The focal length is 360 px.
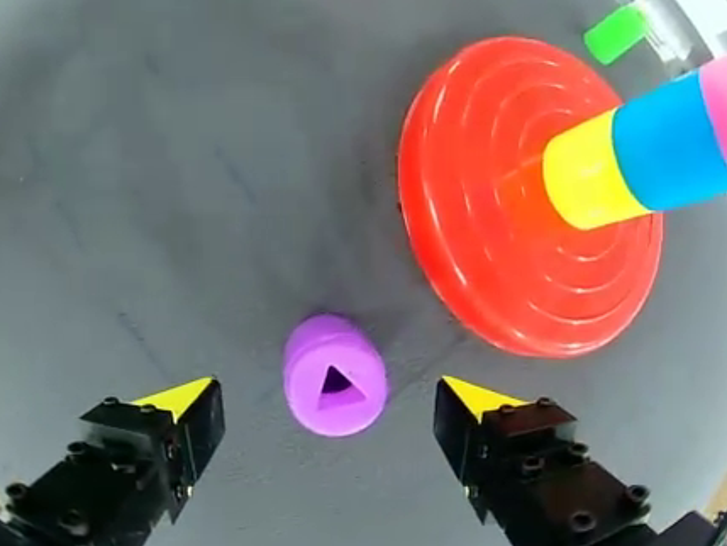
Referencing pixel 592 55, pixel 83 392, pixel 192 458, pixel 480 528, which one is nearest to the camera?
pixel 192 458

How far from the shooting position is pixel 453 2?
0.555 feet

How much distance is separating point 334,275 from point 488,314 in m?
0.07

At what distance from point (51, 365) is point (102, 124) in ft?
0.42

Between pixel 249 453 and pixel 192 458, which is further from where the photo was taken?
pixel 249 453

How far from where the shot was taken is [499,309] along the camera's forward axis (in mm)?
141

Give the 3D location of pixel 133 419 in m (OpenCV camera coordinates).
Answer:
(-0.051, 0.034, 0.063)

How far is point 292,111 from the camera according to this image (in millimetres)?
152

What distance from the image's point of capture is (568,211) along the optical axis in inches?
5.49

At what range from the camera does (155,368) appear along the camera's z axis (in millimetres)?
139

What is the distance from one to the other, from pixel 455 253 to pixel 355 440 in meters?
0.09

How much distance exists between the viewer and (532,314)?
0.14 m

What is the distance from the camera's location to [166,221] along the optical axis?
142mm

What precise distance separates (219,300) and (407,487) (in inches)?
5.05

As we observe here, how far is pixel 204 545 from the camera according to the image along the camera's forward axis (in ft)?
0.45

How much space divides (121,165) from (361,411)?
0.501 ft

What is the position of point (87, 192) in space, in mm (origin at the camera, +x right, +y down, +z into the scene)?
(-135, -38, 135)

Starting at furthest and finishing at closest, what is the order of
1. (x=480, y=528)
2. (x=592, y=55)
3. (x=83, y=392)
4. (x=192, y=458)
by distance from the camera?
(x=592, y=55) → (x=480, y=528) → (x=83, y=392) → (x=192, y=458)

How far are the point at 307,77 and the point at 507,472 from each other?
17.4cm

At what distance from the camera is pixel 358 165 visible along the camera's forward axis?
15.7cm

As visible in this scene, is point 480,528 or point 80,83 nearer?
point 80,83

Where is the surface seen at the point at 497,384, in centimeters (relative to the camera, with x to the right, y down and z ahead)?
(6.7, 5.6, 16.5)

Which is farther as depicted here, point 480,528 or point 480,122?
point 480,528
